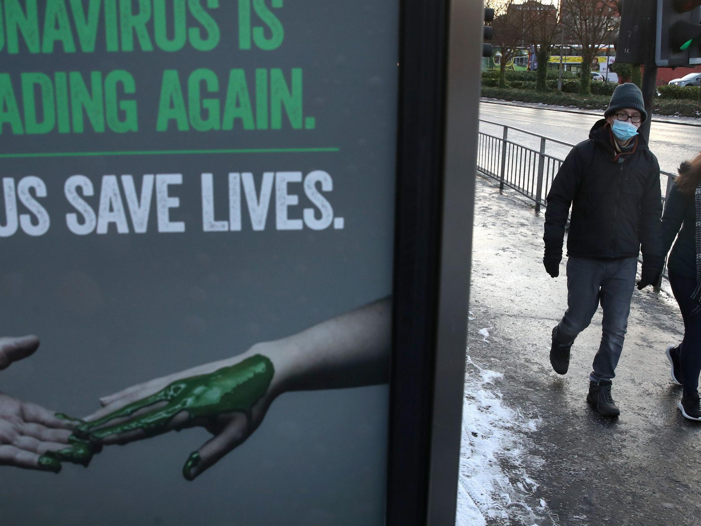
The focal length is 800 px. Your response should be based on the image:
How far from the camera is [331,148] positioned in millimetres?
1689

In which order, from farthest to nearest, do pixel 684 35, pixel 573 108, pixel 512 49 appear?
pixel 512 49
pixel 573 108
pixel 684 35

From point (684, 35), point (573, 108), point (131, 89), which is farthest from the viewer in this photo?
point (573, 108)

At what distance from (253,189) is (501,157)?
12.4 metres

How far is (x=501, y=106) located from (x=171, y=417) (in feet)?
131

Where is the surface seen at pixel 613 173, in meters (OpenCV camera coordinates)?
(1.60, -0.55, 5.03)

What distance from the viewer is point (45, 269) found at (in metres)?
1.69

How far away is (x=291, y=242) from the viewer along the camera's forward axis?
173 cm

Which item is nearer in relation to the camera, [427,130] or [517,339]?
[427,130]

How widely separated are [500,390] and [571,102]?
3674 cm

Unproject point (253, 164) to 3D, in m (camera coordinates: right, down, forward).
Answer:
(-0.21, -0.21, 1.68)

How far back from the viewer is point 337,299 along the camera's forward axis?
1.77 metres

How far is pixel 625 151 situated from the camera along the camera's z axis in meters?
4.98

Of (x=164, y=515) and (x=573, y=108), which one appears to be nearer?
(x=164, y=515)

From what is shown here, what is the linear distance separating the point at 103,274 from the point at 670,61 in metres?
5.78

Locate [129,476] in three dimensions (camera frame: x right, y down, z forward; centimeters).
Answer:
(-52, 50, 182)

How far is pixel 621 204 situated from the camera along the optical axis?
5036 mm

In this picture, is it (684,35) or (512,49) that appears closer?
(684,35)

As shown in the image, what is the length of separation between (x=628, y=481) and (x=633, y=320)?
3.02 meters

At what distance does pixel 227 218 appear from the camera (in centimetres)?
170

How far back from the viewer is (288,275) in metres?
1.74

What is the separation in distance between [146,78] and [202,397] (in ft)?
2.34

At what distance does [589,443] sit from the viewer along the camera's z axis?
490cm
